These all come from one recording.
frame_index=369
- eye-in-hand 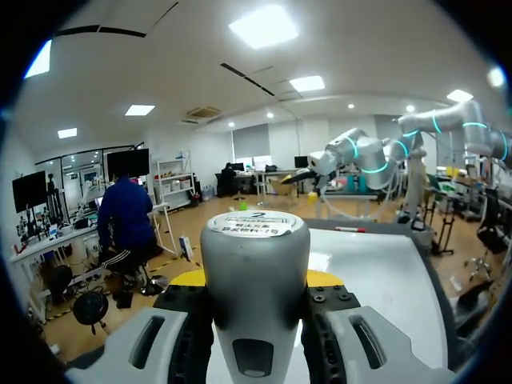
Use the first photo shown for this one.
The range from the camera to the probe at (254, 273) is 0.2 ft.
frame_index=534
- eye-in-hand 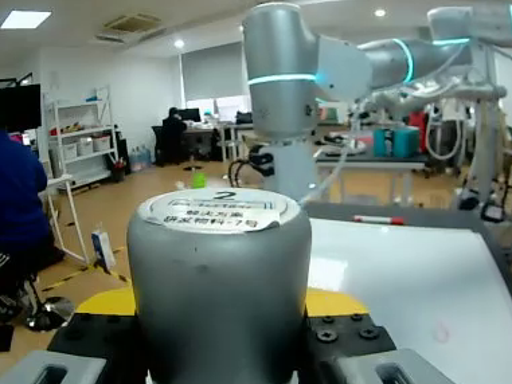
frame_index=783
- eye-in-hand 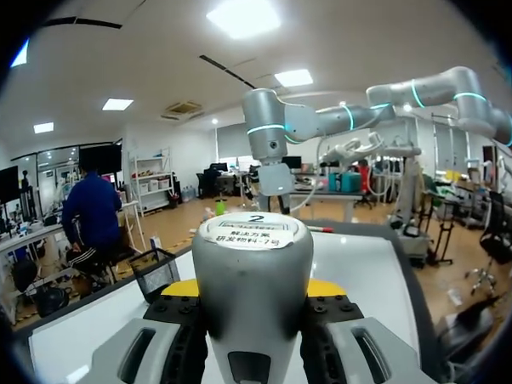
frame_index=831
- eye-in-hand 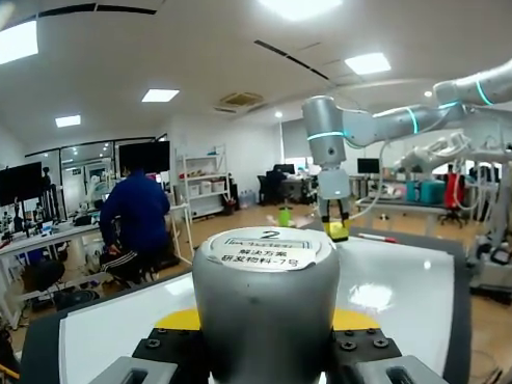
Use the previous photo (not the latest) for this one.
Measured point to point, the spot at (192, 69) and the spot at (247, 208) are 10.4 ft apart.
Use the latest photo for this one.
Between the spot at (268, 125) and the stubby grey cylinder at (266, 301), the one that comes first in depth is the stubby grey cylinder at (266, 301).
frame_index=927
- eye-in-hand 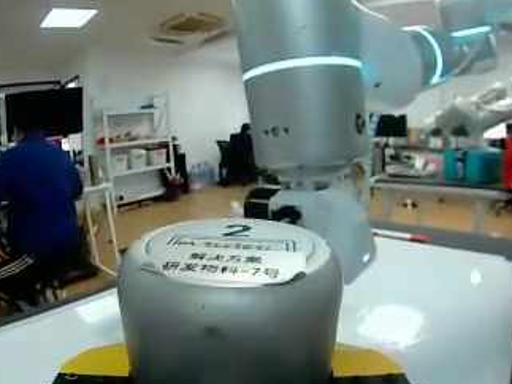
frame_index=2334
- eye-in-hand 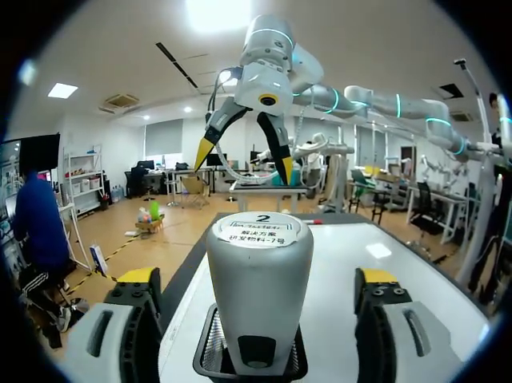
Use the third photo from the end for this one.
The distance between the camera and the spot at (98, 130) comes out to 14.7 ft.
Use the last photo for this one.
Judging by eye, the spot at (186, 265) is 1.1 ft from the camera.
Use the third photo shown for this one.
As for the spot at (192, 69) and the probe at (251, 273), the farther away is the spot at (192, 69).
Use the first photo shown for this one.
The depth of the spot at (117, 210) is 3.3 ft.
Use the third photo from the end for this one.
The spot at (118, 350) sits 0.8 ft from the camera.
